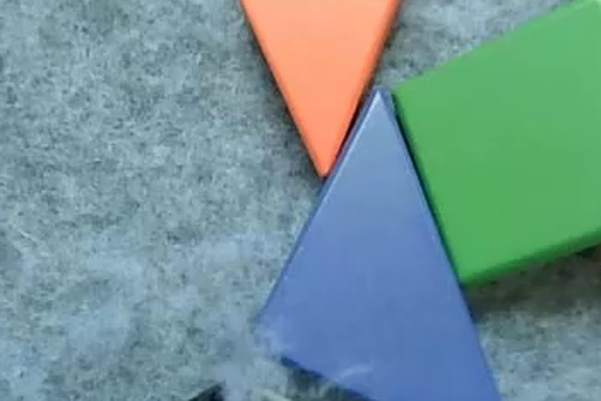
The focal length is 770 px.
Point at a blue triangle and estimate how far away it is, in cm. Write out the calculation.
Pixel: (367, 307)
Endpoints: (271, 348), (455, 279)
Span in the image = √((455 − 271)² + (348 − 279)²) = 197 px
Physical span ≈ 3.1 cm
Depth = focal length × physical span ÷ span in the image = 770 × 3.1 ÷ 197 = 12.1 cm
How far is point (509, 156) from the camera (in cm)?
11.6
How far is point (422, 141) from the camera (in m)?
0.122
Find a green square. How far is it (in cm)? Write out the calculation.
Pixel: (545, 158)
Endpoints: (498, 38), (579, 249)
Span in the image = √((579 − 498)² + (249 − 38)²) = 226 px
Physical span ≈ 3.4 cm
Depth = focal length × physical span ÷ span in the image = 770 × 3.4 ÷ 226 = 11.6 cm
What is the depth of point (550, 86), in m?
0.114
